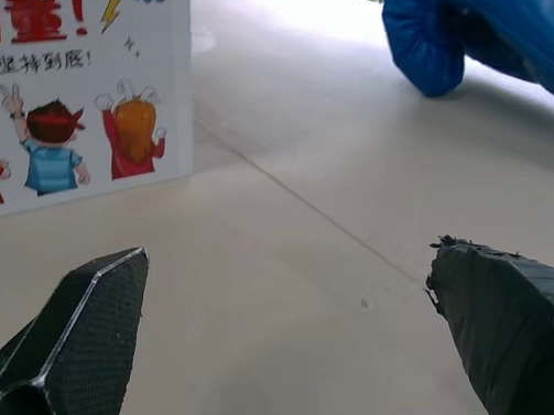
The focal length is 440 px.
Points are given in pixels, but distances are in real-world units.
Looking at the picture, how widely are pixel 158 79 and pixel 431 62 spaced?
23.2 centimetres

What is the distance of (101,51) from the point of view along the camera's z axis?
0.556 feet

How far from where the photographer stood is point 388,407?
14.3 centimetres

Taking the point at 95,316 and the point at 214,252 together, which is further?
the point at 214,252

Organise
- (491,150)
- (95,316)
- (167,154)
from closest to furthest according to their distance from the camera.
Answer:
1. (95,316)
2. (167,154)
3. (491,150)

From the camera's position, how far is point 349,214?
228 mm

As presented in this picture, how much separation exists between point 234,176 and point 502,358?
0.185 metres

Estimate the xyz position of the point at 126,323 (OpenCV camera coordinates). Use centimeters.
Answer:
(-3.0, 2.3, 8.4)

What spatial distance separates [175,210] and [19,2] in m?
0.106

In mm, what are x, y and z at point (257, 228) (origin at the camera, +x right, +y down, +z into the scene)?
(-10, 10, 211)

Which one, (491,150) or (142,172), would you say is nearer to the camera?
(142,172)

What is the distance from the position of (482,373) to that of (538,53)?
0.276m

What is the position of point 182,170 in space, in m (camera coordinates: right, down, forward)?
(-0.050, -0.020, 0.229)

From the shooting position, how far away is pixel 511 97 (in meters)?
0.390

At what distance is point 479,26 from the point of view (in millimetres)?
341

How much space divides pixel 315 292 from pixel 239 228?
1.99 inches

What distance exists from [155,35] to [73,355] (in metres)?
0.149

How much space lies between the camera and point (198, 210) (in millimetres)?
216

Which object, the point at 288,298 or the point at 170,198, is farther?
the point at 170,198

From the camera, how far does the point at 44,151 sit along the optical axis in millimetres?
181

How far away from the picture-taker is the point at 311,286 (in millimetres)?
184

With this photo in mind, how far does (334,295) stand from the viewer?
0.182 m

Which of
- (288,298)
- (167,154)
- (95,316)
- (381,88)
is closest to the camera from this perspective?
(95,316)
